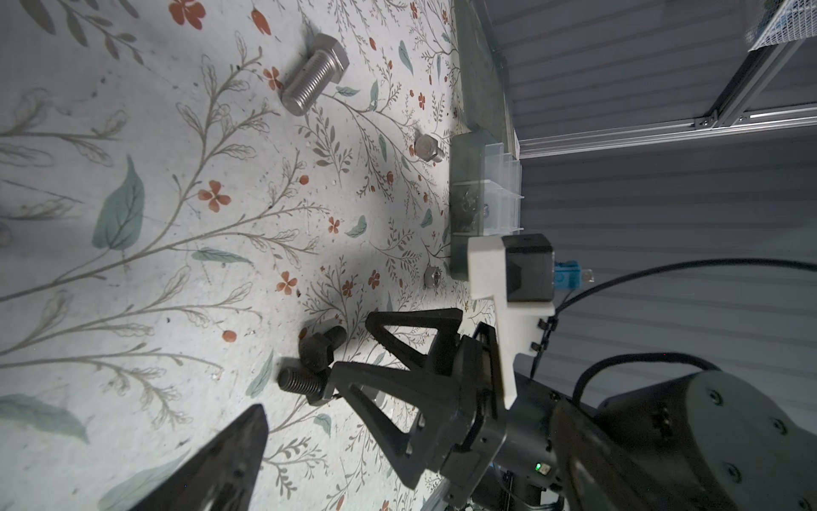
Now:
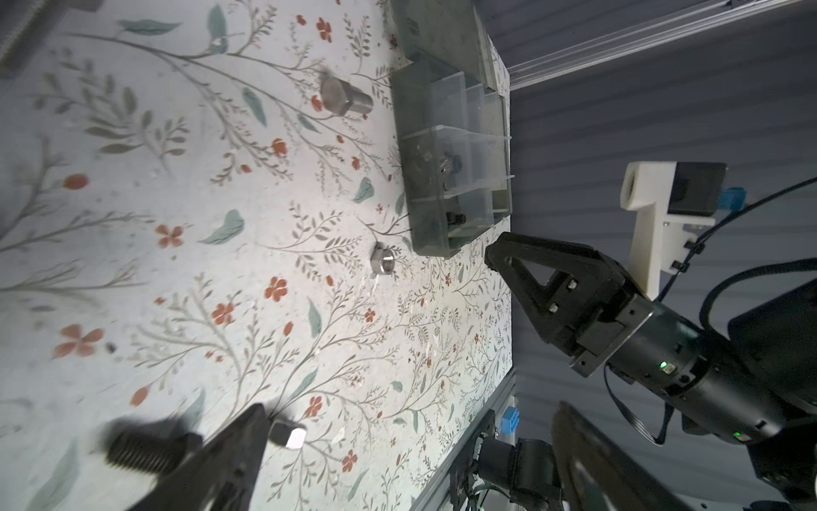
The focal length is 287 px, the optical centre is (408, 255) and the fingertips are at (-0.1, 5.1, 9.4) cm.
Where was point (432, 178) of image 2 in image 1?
[475, 219]
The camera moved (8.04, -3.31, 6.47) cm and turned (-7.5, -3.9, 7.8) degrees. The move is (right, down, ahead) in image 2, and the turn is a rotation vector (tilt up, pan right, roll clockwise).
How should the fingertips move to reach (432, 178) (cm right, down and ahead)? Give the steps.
Match in image 1: (475, 219)
Lens distortion: small
With the camera's turn undone = (475, 219) rotated by (7.5, 3.9, -7.8) degrees = (490, 168)
Shift in x = 490 - 432 = 58 px
Pixels from centre = 490 - 408 = 82 px
Depth = (focal length · move right - pixels from centre · move ahead) / shift = (287 · 8.04 - 82 · 6.47) / 58 = (2307.48 - 530.54) / 58 = 1776.94 / 58 = 30.6 cm
Right of the camera ≈ 2.5 cm
Down from the camera ≈ -7.7 cm
From the fingertips = (right, down, depth) - fingertips = (2.5, -7.7, 30.6) - (-0.1, 5.1, 9.4) = (2.6, -12.8, 21.2) cm
Is that point where the fingertips would close? no
